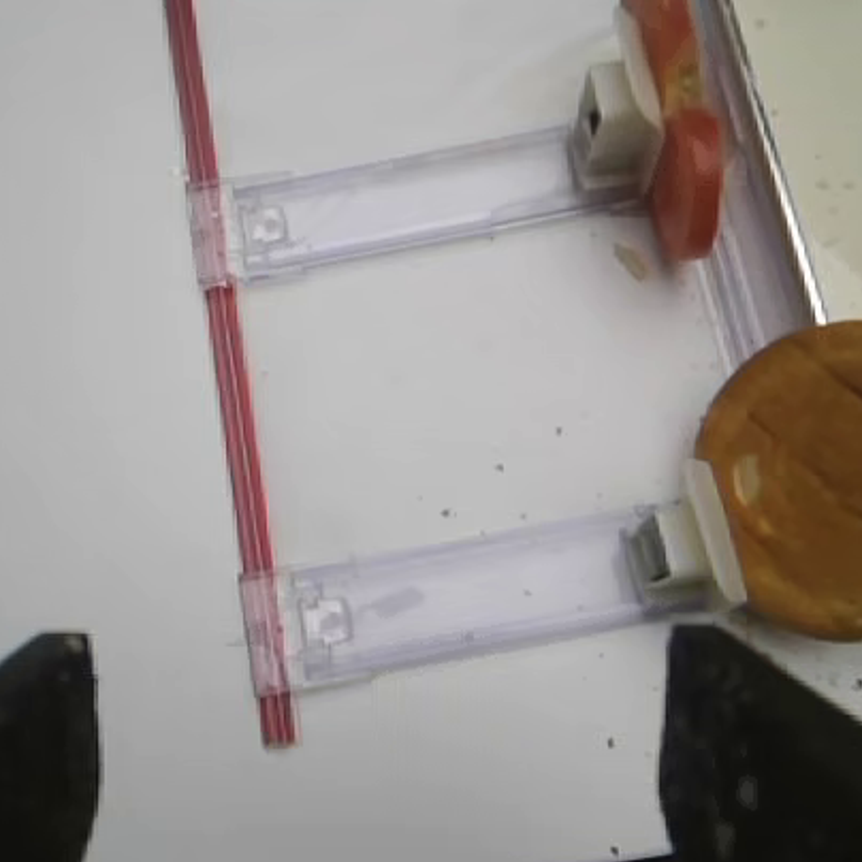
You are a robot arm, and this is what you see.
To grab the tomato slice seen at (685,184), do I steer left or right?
Looks like right.
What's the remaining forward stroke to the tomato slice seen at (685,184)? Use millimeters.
205 mm in the pointing direction.
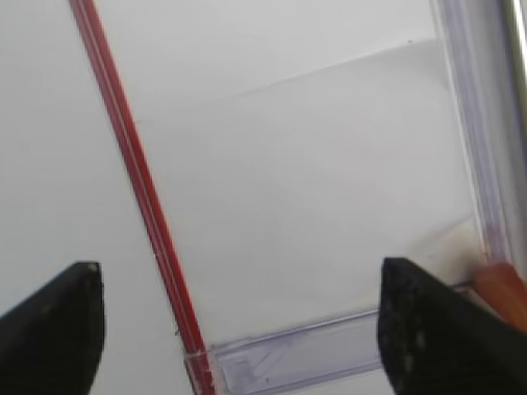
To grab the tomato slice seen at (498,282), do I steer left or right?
Looks like right.
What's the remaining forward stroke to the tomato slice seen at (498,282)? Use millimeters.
90 mm in the pointing direction.
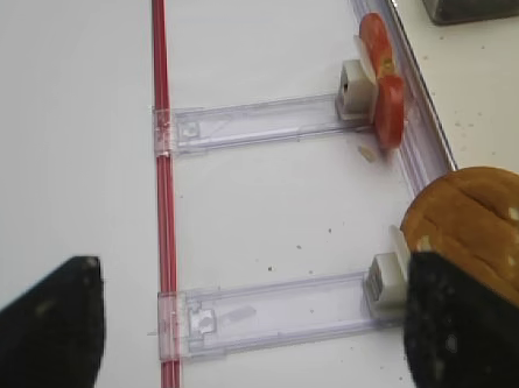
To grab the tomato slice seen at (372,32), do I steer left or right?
Looks like right.
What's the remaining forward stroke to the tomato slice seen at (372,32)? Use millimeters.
274 mm in the pointing direction.
